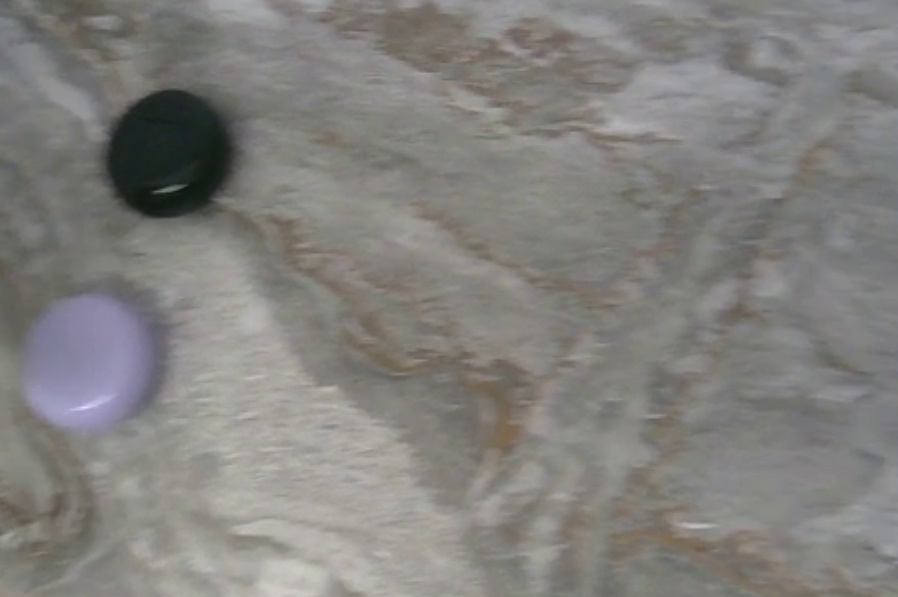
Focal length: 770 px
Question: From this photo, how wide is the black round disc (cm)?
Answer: 5cm

